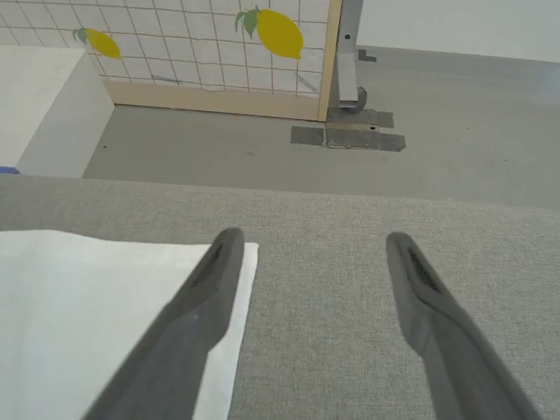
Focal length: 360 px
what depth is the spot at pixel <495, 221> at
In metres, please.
0.276

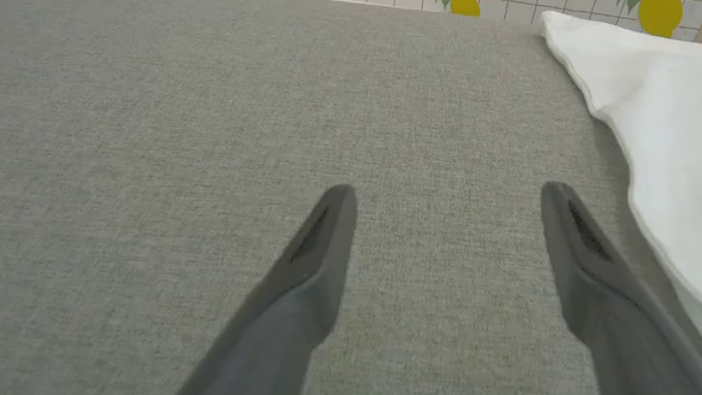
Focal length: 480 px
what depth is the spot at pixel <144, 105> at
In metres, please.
0.233

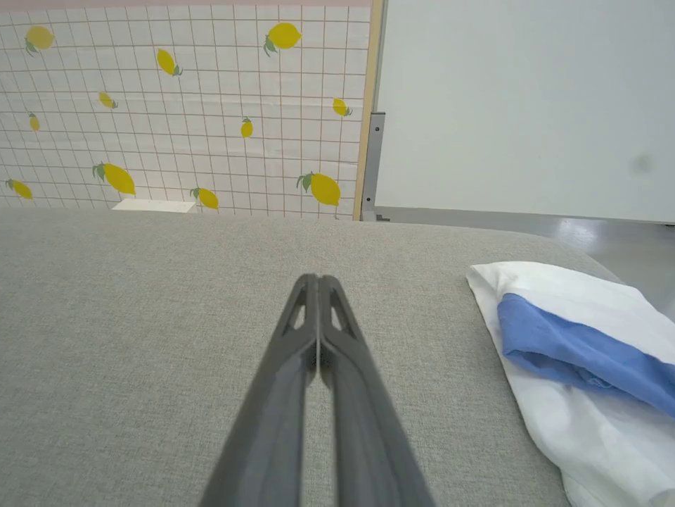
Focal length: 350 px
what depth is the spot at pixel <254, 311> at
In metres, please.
0.290

